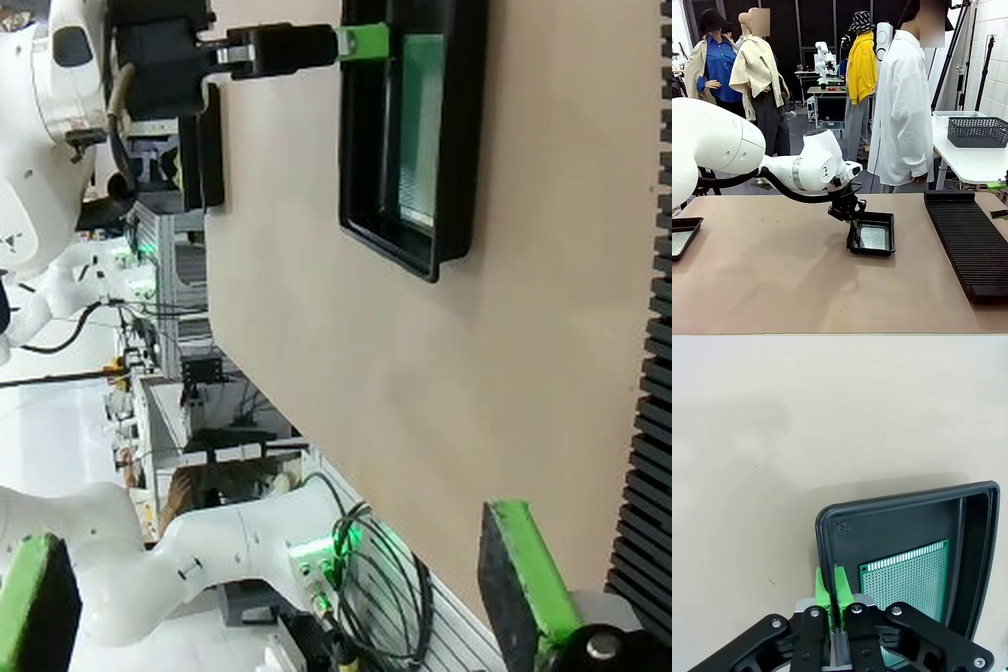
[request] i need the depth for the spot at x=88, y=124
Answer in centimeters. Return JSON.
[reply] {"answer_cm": 43.7}
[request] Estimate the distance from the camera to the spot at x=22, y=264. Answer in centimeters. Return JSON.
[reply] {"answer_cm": 47.6}
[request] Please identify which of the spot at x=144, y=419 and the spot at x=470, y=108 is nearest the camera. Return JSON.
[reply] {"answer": "spot at x=470, y=108"}
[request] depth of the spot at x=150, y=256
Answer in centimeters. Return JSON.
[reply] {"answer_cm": 271.0}
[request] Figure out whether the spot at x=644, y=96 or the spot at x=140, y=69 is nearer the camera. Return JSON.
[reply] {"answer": "spot at x=644, y=96"}
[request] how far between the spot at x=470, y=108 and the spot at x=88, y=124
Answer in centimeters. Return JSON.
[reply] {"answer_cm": 23.8}
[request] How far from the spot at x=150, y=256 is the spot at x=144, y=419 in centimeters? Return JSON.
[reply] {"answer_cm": 61.9}
